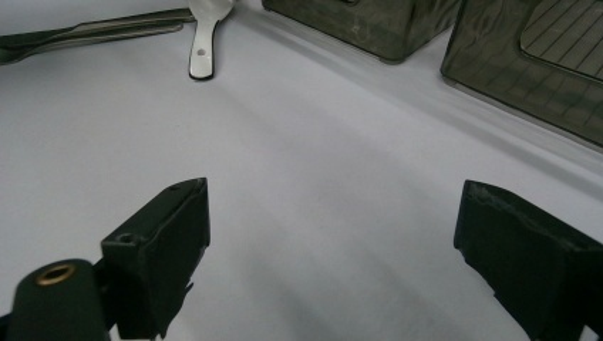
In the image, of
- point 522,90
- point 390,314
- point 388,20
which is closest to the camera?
point 390,314

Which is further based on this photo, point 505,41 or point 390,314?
point 505,41

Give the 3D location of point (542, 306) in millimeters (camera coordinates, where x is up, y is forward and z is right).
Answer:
(-28, 62, 49)

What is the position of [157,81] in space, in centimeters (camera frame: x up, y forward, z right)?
(6.4, 22.2, -10.4)

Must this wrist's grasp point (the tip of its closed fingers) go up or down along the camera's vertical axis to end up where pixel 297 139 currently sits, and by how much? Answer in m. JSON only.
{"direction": "up", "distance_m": 0.024}

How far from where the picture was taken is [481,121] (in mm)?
171

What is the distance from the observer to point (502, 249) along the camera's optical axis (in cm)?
7.3

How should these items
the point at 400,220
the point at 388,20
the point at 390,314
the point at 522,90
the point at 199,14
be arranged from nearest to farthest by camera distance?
the point at 390,314
the point at 400,220
the point at 522,90
the point at 388,20
the point at 199,14

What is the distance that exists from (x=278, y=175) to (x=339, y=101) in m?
0.065

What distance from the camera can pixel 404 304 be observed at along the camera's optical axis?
0.382 ft

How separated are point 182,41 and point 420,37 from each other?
18.5 cm

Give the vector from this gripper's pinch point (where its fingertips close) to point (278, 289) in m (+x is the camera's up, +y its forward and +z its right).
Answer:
(-0.041, 0.011, -0.018)

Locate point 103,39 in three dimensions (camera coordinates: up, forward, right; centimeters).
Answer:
(11.4, 26.5, -17.1)

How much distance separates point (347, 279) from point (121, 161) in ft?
0.463

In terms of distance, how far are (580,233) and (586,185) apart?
110mm

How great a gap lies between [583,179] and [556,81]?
0.158 feet

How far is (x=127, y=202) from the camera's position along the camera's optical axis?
0.516 feet

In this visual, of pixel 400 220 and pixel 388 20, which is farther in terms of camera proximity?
pixel 388 20

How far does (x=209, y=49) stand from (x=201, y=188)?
0.170 meters

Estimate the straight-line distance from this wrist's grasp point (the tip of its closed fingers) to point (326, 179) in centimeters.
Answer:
4.3

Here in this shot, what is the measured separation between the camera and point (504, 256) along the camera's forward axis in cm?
7.3

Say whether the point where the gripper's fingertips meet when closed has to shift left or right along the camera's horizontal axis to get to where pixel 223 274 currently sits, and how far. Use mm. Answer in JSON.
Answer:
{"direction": "left", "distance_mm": 41}

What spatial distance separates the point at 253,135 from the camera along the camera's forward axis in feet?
0.588

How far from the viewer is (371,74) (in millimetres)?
204

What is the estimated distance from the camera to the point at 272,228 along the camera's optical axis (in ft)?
0.462

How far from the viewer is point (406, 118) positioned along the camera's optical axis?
0.580 feet

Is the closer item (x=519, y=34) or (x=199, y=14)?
(x=519, y=34)
